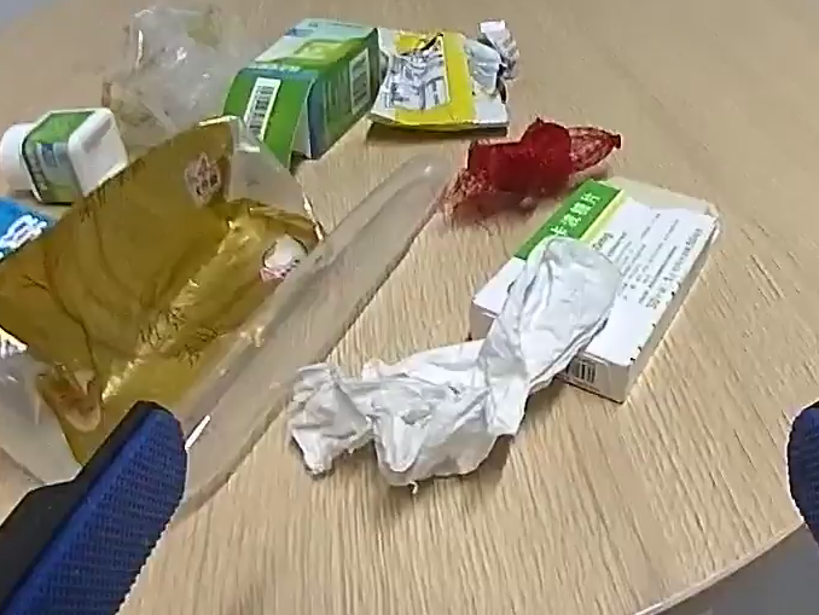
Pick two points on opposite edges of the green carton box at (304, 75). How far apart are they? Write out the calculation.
Real size ≈ 6.1 cm
Opposite edges: (273, 43), (351, 125)
Size in pixels = √((351 - 273)² + (125 - 43)²) = 113 px
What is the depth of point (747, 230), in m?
0.316
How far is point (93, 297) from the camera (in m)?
0.232
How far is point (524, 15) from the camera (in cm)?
54.0
